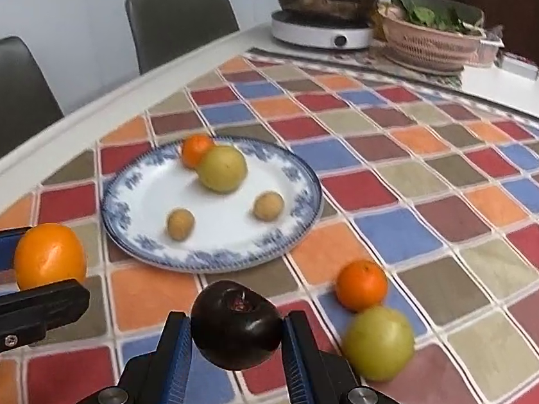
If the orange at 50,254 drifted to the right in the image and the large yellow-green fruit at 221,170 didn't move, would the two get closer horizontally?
yes

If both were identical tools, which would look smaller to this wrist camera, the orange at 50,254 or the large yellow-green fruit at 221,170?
the large yellow-green fruit

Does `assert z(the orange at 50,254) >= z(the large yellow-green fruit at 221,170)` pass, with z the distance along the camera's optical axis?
no

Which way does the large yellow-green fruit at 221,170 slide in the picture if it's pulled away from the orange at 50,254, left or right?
right

